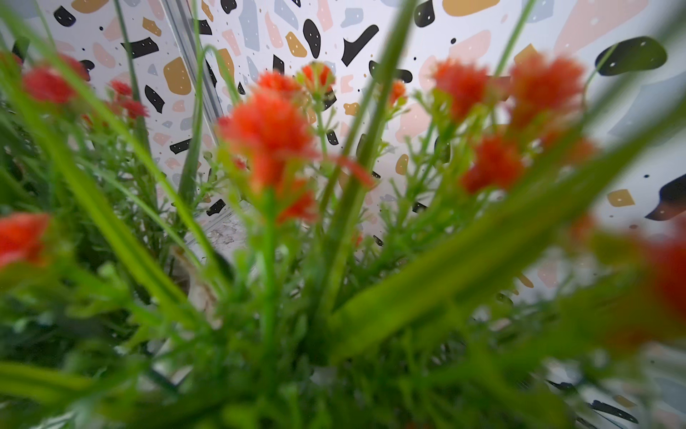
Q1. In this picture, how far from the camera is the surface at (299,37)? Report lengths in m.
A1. 0.349 meters.

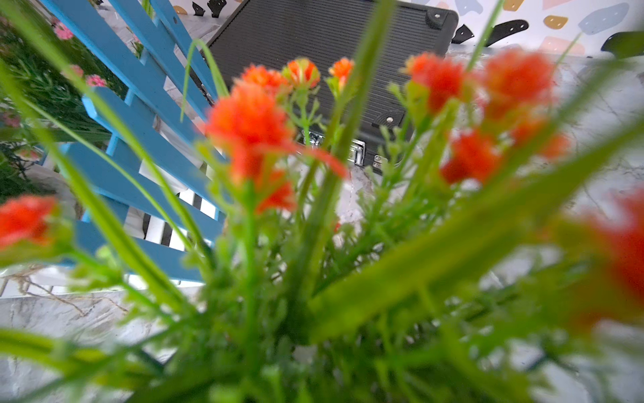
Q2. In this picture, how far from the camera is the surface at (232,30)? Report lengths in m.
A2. 0.309 meters.

